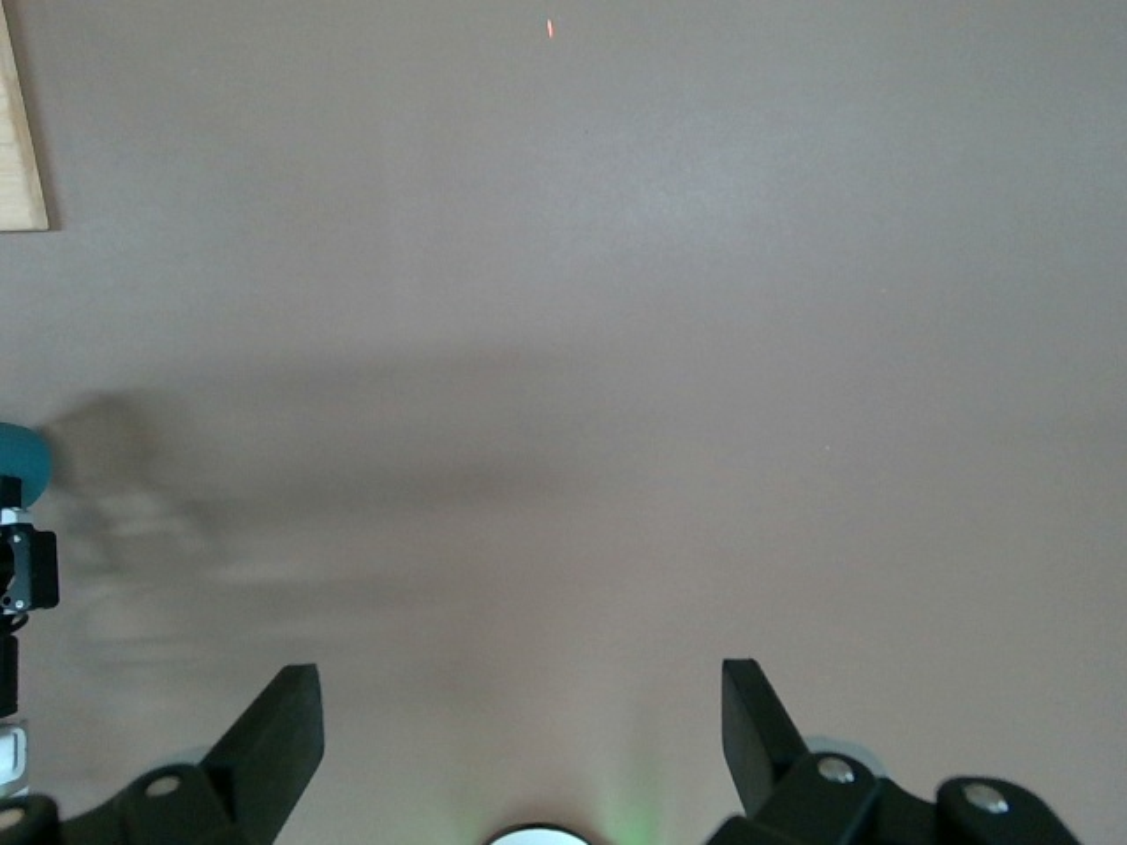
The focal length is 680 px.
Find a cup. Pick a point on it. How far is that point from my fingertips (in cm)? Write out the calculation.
Where the fingertips would meet: at (522, 673), depth ~ 16.4 cm
Cup: at (22, 462), depth ~ 54.8 cm
Ahead = object depth - fingertip depth = 54.8 - 16.4 = 38.4 cm
Right of the fingertips ~ -43.2 cm
Down from the fingertips ~ -3.0 cm
Distance = sqrt(ahead**2 + right**2 + down**2) = sqrt(38.4**2 + (-43.2)**2 + (-3.0)**2) = 57.9 cm
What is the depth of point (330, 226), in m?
0.55
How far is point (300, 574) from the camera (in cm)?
62.6
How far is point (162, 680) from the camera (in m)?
0.65
